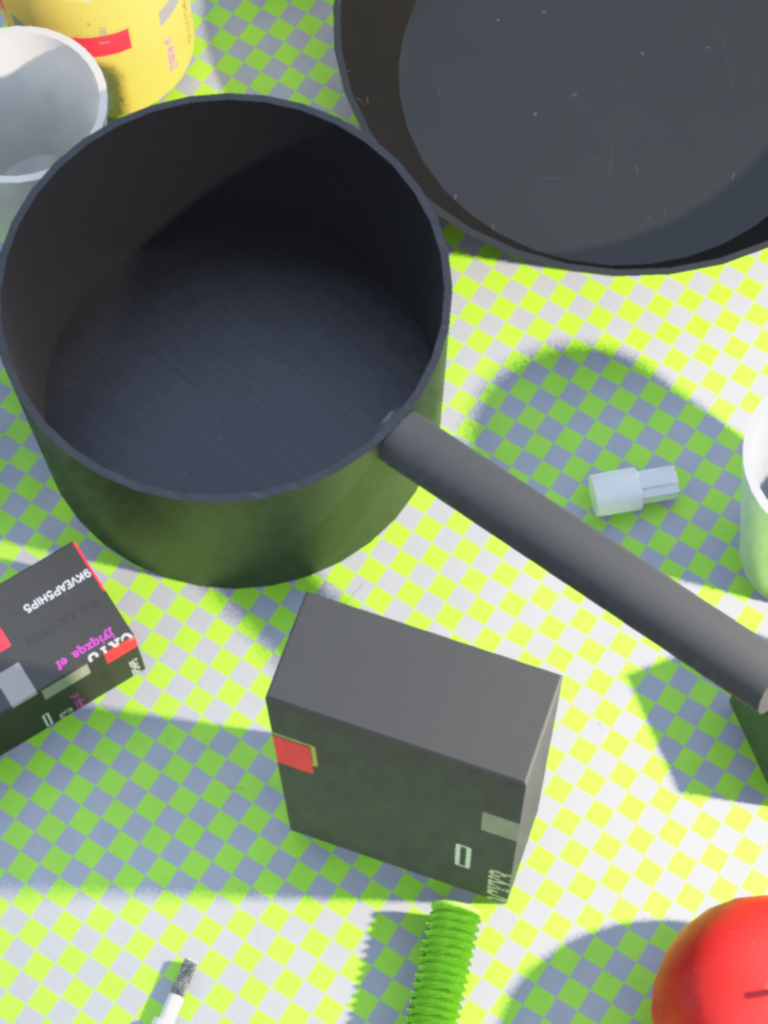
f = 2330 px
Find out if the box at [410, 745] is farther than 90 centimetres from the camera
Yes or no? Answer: no
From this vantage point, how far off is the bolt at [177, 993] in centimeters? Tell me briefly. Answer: About 85.2 centimetres.
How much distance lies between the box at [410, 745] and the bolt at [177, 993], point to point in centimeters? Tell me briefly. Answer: Roughly 18.6 centimetres in a straight line.
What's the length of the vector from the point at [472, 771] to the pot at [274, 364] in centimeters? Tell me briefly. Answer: Around 27.7 centimetres.
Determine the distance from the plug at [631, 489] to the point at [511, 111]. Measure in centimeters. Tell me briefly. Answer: Looks like 18.5 centimetres.
